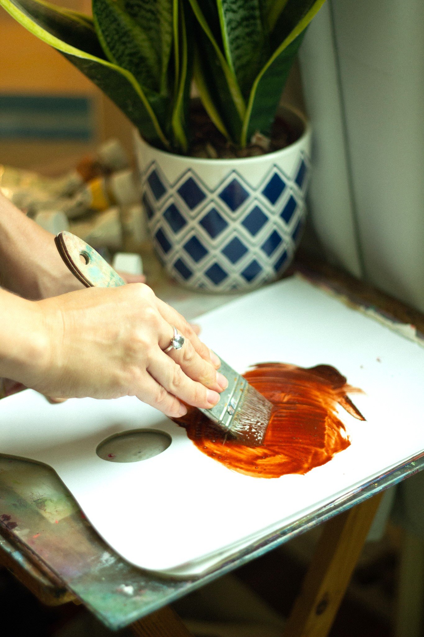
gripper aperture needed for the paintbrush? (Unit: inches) 1.6
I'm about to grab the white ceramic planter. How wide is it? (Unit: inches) 5.5
